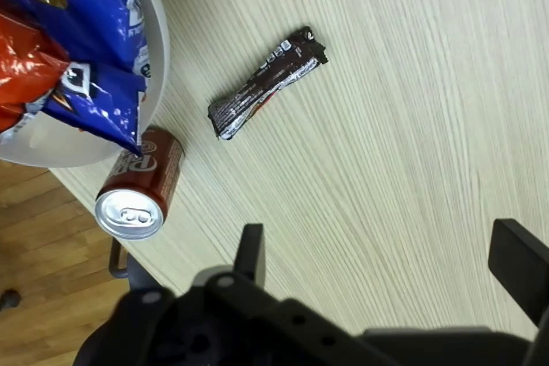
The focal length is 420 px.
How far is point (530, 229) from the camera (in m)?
0.512
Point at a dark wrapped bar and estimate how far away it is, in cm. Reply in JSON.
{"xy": [266, 84], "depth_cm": 37.7}
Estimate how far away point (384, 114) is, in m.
0.416
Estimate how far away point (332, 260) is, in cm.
53.0
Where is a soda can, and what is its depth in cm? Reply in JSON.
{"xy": [148, 175], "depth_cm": 35.4}
